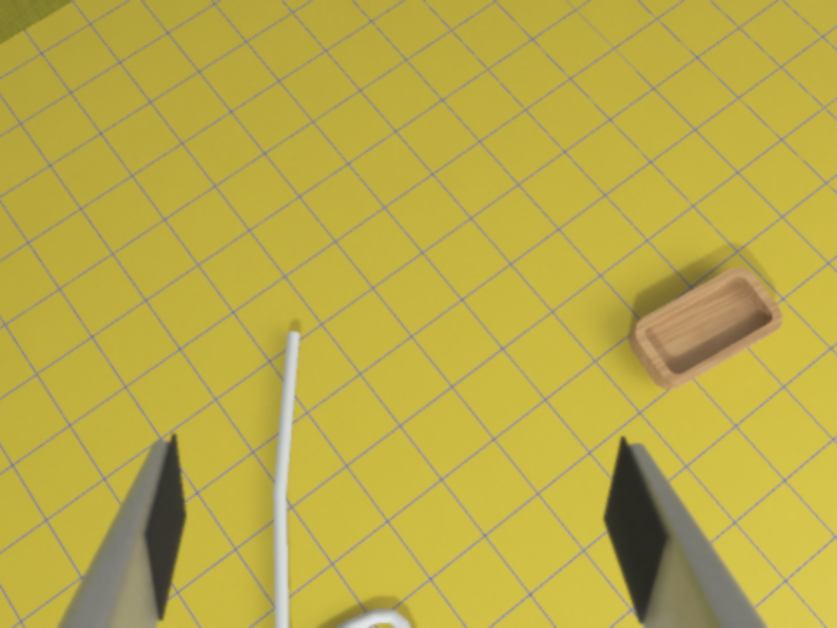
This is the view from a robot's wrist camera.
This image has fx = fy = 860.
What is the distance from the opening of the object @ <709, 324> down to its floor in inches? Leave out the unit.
0.3
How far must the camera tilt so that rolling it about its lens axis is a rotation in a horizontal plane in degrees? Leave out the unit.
18
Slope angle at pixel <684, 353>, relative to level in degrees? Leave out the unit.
0
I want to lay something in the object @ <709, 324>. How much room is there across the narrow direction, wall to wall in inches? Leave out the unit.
1.1
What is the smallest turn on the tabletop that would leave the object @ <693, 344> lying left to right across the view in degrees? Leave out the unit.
30
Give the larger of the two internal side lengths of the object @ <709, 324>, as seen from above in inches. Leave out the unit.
2.4
